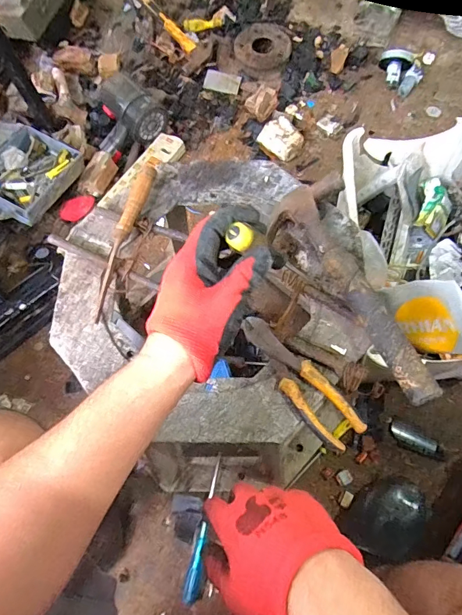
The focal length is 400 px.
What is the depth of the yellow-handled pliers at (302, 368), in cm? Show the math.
Opposite edges: (243, 320), (367, 429)
Actual size across the line of sight ≈ 18.7 cm
Size in pixels = √((367 − 243)² + (429 − 320)²) = 165 px
Depth = focal length × actual size ÷ size in pixels = 400 × 18.7 ÷ 165 = 45.3 cm
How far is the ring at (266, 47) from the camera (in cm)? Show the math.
Opposite edges: (233, 47), (292, 47)
Actual size across the line of sight ≈ 16.3 cm
Size in pixels = 292 − 233 = 59 px
Depth = focal length × actual size ÷ size in pixels = 400 × 16.3 ÷ 59 = 110.5 cm
